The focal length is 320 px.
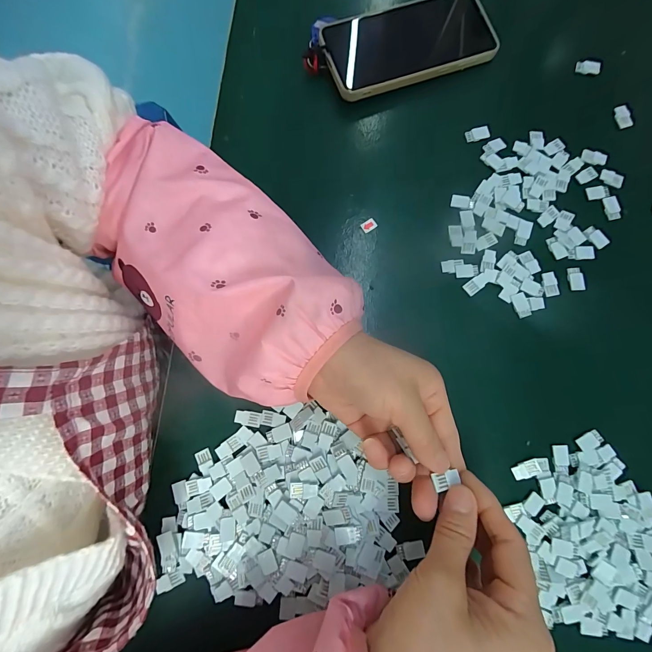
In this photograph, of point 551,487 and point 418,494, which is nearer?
point 418,494

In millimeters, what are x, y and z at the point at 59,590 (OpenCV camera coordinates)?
(-149, 148, 180)

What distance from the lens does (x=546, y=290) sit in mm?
282

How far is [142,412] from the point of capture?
23.2 cm

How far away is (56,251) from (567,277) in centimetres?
37.8

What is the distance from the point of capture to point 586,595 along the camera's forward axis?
0.775ft

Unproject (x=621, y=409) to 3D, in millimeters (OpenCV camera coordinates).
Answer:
(245, 70, 268)

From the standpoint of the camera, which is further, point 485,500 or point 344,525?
point 344,525

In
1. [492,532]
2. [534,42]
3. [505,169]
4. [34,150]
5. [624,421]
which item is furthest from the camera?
[534,42]

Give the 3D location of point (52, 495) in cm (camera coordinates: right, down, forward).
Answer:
(-15.7, 9.8, 18.5)

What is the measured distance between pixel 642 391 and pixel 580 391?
6.5 cm

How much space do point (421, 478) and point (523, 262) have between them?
0.676 feet

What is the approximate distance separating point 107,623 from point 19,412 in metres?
0.162

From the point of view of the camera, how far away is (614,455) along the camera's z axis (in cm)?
25.8

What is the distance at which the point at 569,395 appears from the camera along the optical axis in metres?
0.271

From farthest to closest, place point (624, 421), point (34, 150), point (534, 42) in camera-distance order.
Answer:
point (534, 42) → point (624, 421) → point (34, 150)

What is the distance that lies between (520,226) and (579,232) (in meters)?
0.053

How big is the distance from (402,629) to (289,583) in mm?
108

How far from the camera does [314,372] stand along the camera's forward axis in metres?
0.198

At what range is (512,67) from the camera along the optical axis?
0.832m

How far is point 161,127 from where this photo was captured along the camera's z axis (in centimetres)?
22.2

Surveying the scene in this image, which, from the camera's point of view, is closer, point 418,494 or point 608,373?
point 418,494

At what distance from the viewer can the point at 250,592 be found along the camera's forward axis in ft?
0.782
